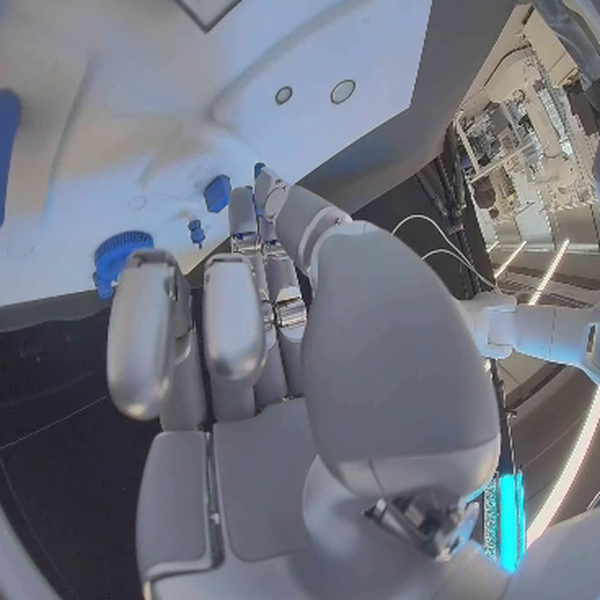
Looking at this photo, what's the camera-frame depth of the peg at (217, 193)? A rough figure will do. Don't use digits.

sixteen centimetres

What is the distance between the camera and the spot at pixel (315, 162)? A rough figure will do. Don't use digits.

twenty-three centimetres

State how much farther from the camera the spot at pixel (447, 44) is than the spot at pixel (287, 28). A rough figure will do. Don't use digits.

four centimetres

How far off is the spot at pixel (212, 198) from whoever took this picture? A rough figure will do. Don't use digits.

sixteen centimetres

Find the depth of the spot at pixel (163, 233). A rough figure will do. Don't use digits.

twenty centimetres

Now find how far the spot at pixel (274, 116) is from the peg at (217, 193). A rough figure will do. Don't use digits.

seven centimetres

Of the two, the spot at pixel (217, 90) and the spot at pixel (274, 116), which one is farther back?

the spot at pixel (274, 116)

